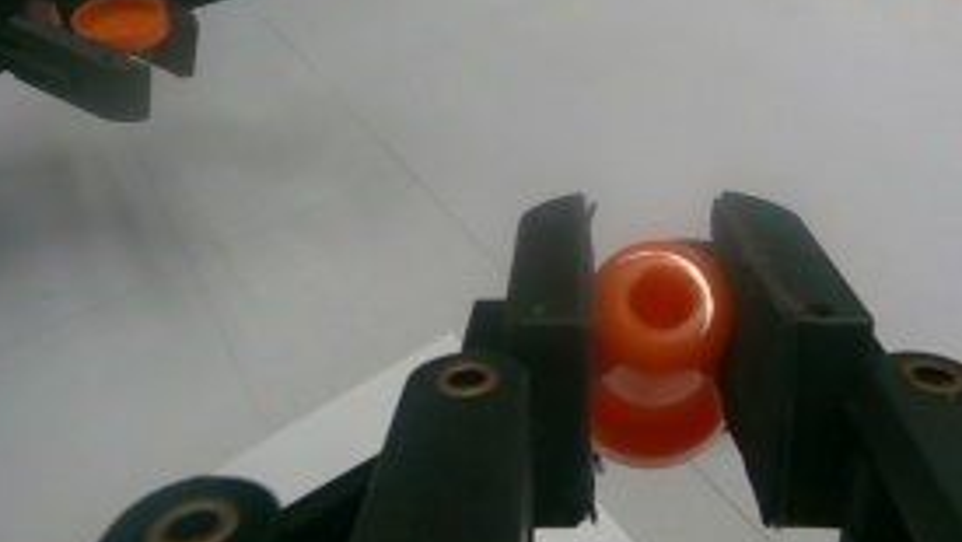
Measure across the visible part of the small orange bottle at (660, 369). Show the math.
Real size ≈ 2.8 cm
Edges: (658, 464), (664, 244)
Apparent size = √((664 - 658)² + (464 - 244)²) = 220 px
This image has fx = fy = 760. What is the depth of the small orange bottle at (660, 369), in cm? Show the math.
Depth = focal length · real size / apparent size = 760 · 2.8 / 220 = 9.7 cm
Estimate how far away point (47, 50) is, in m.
0.225
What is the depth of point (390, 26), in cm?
43.2
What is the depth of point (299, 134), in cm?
35.6
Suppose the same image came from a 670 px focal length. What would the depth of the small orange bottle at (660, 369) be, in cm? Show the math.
Depth = focal length · real size / apparent size = 670 · 2.8 / 220 = 8.5 cm
